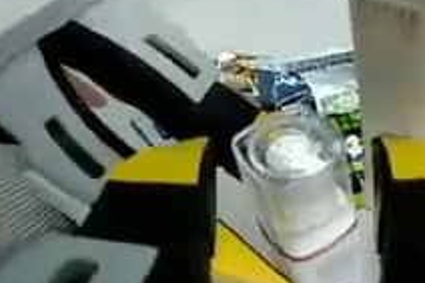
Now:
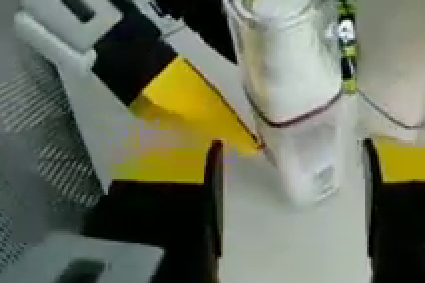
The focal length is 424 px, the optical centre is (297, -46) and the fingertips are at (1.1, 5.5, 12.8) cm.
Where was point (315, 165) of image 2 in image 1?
out of view
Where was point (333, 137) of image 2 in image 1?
[352, 260]
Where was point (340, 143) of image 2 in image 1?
[358, 260]
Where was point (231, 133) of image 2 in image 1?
[252, 268]
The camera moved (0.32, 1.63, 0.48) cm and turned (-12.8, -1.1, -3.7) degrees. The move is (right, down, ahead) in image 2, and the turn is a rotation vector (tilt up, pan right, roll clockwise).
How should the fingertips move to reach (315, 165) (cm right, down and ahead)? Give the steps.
Same point in image 1: out of view, so can't triangulate
Depth ≈ 14.8 cm
Right of the camera ≈ 0.7 cm
Down from the camera ≈ 8.1 cm
Offset = (right, down, depth) - fingertips = (0.7, 8.1, 14.8) - (1.1, 5.5, 12.8) = (-0.4, 2.6, 2.0) cm
Between the fingers? no
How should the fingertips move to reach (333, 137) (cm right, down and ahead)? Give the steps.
Same point in image 1: (352, 260)
Lens distortion: too large to triangulate
Depth ≈ 14.2 cm
Right of the camera ≈ 1.3 cm
Down from the camera ≈ 6.6 cm
Offset = (right, down, depth) - fingertips = (1.3, 6.6, 14.2) - (1.1, 5.5, 12.8) = (0.2, 1.1, 1.4) cm
Between the fingers? maybe
